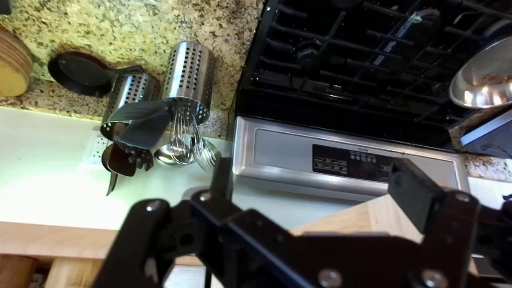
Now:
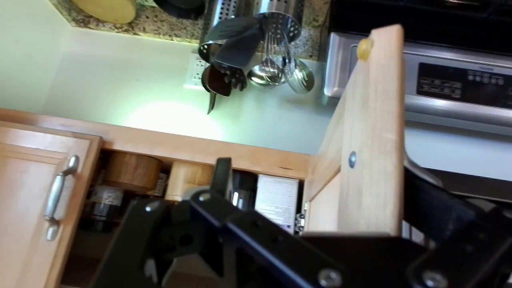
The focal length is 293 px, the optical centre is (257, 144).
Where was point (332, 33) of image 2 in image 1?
[238, 117]
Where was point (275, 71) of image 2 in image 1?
[183, 151]
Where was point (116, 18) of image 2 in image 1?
[1, 90]
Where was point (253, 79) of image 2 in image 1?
[160, 158]
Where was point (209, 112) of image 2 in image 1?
[108, 193]
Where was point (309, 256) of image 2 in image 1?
on the gripper
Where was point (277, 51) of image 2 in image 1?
[186, 131]
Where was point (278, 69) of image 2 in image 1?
[187, 148]
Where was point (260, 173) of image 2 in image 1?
hidden
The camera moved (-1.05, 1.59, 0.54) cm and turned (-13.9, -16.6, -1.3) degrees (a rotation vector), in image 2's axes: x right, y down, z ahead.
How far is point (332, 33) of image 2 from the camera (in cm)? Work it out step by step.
Match in image 1: (238, 117)
Lens distortion: small
Without the rotation = (238, 117) rotated by (13.9, 16.6, 1.3) degrees = (327, 41)
Disparity in y = 41 − 33 = 8 px, too small to triangulate
Estimated depth ≈ 73.5 cm
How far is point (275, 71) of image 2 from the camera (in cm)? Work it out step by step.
Match in image 1: (183, 151)
Lens distortion: small
Without the rotation = (183, 151) rotated by (13.9, 16.6, 1.3) degrees = (270, 79)
Disparity in y = 79 − 71 = 8 px, too small to triangulate
Estimated depth ≈ 71.3 cm
